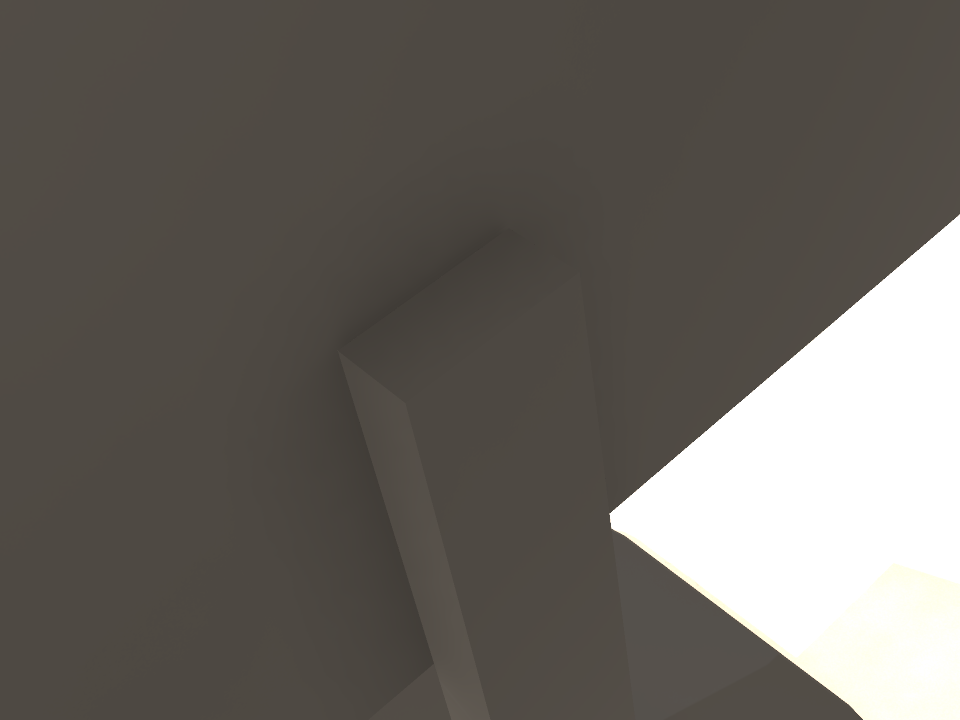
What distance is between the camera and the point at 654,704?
0.560 meters

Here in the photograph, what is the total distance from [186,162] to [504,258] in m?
0.094

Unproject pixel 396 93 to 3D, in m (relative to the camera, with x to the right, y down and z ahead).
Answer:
(-0.018, -0.058, 0.309)

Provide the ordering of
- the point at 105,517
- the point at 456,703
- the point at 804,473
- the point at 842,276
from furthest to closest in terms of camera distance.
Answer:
the point at 804,473, the point at 842,276, the point at 456,703, the point at 105,517

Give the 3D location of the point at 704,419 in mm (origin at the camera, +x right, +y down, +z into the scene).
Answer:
(75, 20, 479)

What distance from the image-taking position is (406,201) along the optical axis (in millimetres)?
328

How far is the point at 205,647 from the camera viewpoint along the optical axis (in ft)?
1.171

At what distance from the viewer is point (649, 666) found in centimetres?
57.2

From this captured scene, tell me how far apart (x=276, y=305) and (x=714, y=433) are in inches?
15.05

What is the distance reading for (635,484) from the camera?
468 mm

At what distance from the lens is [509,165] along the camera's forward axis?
0.346 m

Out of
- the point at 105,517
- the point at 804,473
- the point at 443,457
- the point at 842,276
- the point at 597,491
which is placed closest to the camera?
the point at 105,517

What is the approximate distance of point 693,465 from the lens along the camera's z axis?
2.137 ft

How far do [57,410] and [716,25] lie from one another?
0.198 m

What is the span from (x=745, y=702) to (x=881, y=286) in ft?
0.821

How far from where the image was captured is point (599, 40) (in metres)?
0.347

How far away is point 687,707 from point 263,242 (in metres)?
0.326

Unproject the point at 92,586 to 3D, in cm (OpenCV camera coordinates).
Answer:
(-8.6, 5.1, 31.9)

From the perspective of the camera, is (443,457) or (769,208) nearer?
(443,457)

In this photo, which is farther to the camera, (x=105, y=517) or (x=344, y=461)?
(x=344, y=461)

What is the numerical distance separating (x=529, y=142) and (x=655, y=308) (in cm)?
9.4

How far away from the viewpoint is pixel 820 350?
68.9cm

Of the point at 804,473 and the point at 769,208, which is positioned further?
the point at 804,473
